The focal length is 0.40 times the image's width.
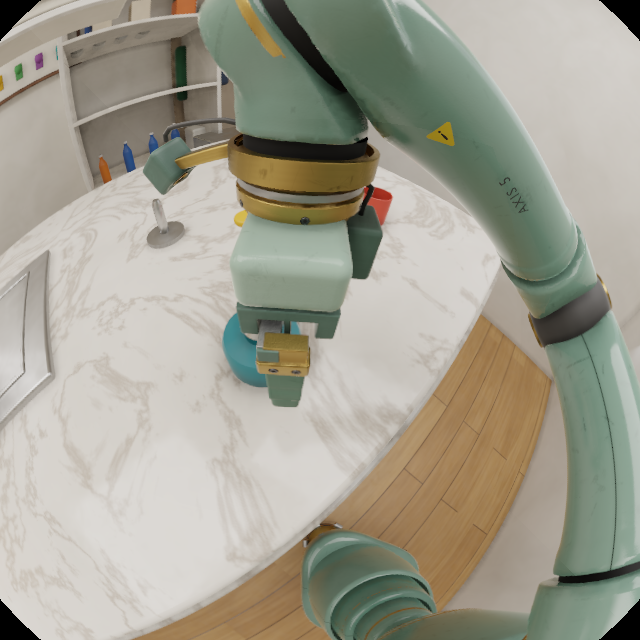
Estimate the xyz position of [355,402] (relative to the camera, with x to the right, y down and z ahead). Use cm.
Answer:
(4.5, 10.5, 31.2)

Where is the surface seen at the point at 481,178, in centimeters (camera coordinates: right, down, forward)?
(7.0, -6.1, 8.4)

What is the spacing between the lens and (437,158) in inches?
3.29

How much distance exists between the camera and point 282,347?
109 millimetres

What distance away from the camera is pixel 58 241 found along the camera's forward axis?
17.44 inches

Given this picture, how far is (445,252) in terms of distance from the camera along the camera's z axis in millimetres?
540

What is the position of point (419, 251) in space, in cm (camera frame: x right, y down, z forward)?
(22.0, -15.2, 52.4)

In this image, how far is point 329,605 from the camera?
1.170 feet

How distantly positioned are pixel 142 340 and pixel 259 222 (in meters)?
0.337

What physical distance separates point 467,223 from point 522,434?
4.759 ft

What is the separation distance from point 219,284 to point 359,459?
1.107 ft

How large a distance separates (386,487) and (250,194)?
1290 millimetres

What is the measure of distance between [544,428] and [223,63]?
209.8cm

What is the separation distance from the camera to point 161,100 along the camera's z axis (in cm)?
123.0

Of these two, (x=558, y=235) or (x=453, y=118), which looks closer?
(x=453, y=118)

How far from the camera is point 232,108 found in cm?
169.2

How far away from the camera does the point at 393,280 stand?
45.5 centimetres

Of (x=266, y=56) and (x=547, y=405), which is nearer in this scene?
(x=266, y=56)

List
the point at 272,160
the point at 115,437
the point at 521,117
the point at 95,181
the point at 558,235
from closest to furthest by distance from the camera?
the point at 272,160 < the point at 558,235 < the point at 115,437 < the point at 521,117 < the point at 95,181

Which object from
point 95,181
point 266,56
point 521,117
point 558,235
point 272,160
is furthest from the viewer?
point 95,181

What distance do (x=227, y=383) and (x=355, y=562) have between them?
692mm

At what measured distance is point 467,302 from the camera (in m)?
0.449

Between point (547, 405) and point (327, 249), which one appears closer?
point (327, 249)
